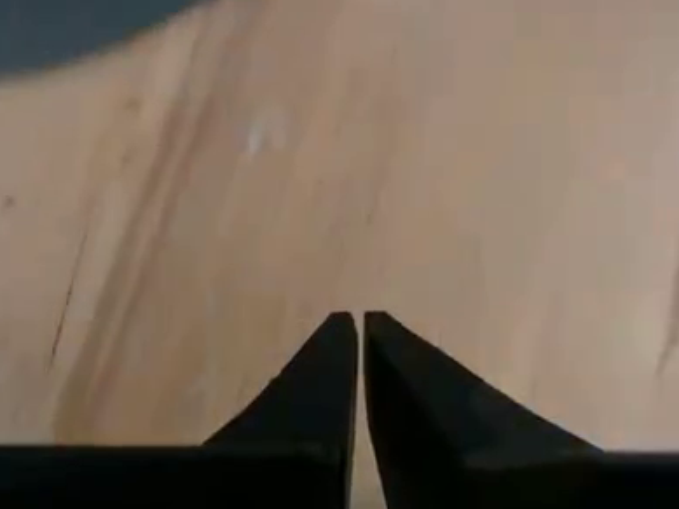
How far off is the spot at column 311, row 236 from whoever took this picture in millimetres? Number only.
=> 175
Which lies at a shorter distance from the camera: the spot at column 526, row 260 or the spot at column 72, row 32?
=> spot at column 72, row 32
Give me the depth of the spot at column 529, row 234. [millimetres] Number only.
=> 196
Give the depth of the spot at column 646, row 35 relative to the camera. [millimetres] Number only.
=> 218
Could you tell me how far apart the spot at column 529, row 234 and the spot at column 72, row 32 really are in millimetres? Number only.
=> 158
